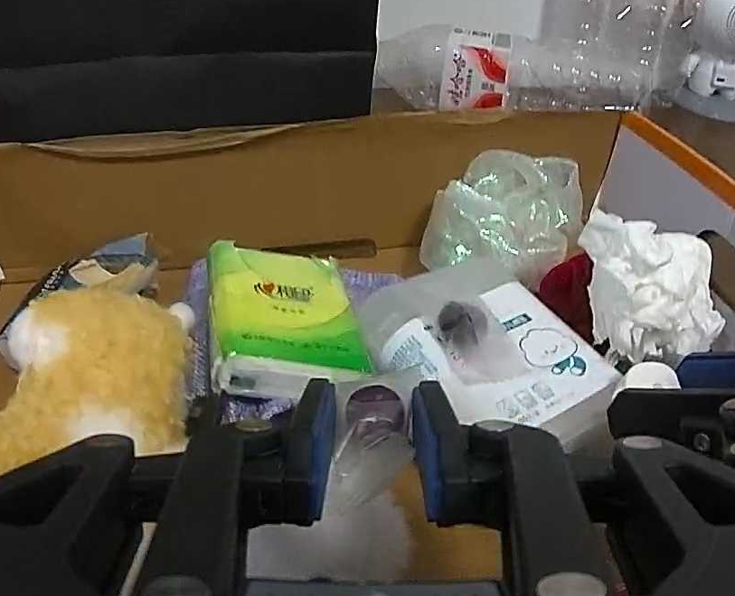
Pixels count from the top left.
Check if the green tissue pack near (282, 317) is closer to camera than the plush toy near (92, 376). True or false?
false

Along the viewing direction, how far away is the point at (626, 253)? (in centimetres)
The depth is 21.0cm.

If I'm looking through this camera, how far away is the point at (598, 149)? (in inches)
13.3in from the camera.

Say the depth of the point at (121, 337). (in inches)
It's roughly 7.3in from the lens.

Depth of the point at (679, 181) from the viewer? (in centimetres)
Looks like 29.5cm.

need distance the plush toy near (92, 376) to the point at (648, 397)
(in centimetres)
roughly 14.6cm

